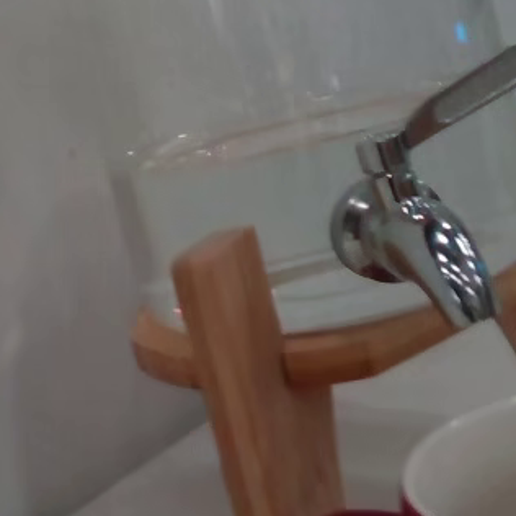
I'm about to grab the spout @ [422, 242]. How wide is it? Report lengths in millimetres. 20 millimetres
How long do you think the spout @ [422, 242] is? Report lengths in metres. 0.038 metres
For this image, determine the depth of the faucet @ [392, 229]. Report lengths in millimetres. 278 millimetres
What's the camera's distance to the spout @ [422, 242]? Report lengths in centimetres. 26.9 centimetres
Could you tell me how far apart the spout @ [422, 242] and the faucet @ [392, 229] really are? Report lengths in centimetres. 1.1 centimetres
